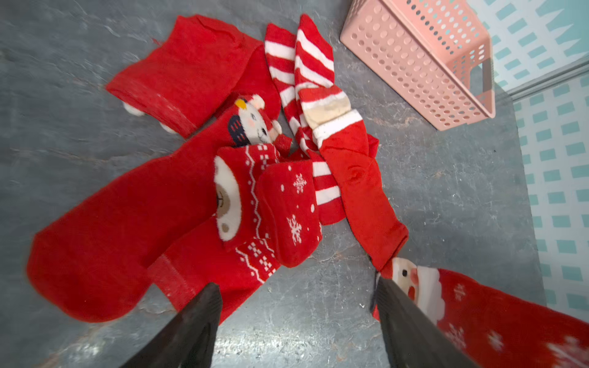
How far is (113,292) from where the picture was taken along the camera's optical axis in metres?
0.148

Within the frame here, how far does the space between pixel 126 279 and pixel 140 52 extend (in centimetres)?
18.8

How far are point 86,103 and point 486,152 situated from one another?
720 millimetres

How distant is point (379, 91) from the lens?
13.81 inches

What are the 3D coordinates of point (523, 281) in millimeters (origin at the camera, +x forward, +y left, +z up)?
(465, -511, -217)

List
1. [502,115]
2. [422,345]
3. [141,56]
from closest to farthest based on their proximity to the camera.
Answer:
1. [422,345]
2. [141,56]
3. [502,115]

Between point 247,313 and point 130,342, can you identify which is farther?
point 247,313

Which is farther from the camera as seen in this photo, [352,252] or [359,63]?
[359,63]

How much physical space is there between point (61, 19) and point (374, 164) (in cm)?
33.9

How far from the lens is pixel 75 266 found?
14.3cm

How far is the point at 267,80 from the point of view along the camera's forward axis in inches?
9.51

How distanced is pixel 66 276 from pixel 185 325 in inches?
5.50

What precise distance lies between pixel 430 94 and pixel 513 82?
604 mm

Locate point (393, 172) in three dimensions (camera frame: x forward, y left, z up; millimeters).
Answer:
(329, -153, 9)

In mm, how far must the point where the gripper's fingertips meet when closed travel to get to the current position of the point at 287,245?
72

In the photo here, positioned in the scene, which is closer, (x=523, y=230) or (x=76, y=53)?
(x=76, y=53)

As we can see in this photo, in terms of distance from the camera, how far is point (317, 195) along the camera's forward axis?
8.90 inches

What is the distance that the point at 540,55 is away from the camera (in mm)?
582

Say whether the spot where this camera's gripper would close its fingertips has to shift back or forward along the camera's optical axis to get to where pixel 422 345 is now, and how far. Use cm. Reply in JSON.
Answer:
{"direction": "back", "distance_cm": 3.3}

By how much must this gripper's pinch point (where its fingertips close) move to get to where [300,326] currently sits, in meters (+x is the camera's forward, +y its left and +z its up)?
(0.120, -0.003, -0.094)

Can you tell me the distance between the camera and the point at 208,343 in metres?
0.085

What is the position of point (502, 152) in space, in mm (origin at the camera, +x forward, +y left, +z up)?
(549, -548, 64)

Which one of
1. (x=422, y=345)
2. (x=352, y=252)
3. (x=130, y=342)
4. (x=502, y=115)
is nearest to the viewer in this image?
(x=422, y=345)

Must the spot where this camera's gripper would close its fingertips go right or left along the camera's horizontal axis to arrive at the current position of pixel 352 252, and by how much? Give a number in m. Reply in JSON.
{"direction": "right", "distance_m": 0.070}

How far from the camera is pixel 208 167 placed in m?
0.182

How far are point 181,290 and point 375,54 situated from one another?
378 millimetres

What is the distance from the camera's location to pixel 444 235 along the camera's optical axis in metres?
0.360
